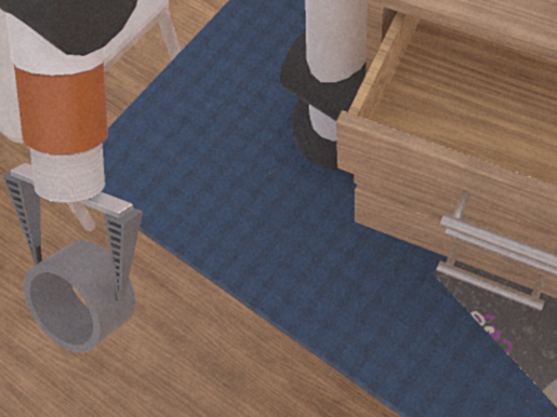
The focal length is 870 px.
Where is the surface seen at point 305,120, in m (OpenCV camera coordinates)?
(0.035, -0.114, 1.124)

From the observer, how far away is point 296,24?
1.232m

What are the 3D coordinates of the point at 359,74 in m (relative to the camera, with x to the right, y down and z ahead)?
(0.092, -0.152, 0.980)

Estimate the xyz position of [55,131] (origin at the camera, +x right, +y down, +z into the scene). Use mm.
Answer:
(-175, -61, 691)

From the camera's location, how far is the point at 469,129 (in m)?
0.780

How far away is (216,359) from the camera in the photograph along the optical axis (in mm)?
1934

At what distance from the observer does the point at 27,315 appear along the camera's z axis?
2014 mm

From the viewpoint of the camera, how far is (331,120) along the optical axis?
1.062 meters

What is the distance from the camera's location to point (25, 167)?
78.1 cm

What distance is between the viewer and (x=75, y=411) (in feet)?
6.269

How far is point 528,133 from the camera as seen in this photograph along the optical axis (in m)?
0.773

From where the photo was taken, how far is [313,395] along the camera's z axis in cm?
188.1

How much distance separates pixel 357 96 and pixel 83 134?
22.6 cm
